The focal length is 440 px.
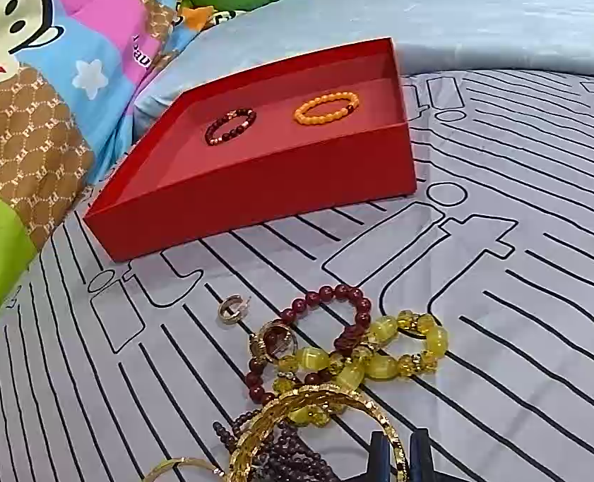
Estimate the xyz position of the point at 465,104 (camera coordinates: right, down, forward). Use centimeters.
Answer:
(14.1, -12.8, 35.8)

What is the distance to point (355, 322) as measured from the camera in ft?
0.688

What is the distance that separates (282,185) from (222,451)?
0.162 metres

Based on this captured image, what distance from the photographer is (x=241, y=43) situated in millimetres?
648

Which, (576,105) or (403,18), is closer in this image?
(576,105)

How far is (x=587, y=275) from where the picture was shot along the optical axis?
0.183 metres

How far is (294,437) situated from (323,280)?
0.092 metres

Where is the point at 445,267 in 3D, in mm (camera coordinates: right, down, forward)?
(77, 13, 219)

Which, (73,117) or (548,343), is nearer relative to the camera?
(548,343)

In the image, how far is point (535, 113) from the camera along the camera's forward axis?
321 millimetres

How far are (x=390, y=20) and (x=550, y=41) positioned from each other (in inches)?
8.86

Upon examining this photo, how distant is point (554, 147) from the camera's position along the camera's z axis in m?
0.275

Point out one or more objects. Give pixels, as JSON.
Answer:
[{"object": "twisted gold bangle", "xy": [321, 408]}]

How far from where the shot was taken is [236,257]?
283 mm

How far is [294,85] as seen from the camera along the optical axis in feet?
1.540

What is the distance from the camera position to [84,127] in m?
0.521

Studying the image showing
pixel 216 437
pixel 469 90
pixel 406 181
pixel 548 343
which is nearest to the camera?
pixel 548 343

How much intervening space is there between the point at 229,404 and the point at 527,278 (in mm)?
161
